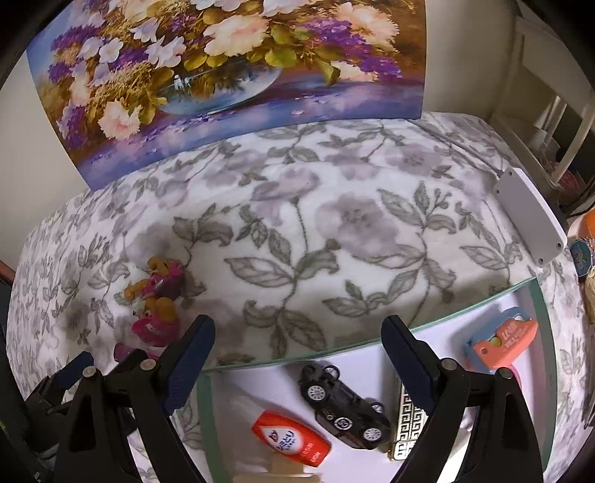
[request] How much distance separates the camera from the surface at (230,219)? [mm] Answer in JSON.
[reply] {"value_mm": 204}
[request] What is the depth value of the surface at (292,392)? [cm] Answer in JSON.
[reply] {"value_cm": 13.8}
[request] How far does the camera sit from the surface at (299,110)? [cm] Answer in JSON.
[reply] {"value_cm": 25.2}
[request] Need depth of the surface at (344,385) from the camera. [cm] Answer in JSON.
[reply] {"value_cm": 13.4}
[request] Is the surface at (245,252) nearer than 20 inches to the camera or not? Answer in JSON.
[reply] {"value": true}
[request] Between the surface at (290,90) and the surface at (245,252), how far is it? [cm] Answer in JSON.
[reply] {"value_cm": 20.7}
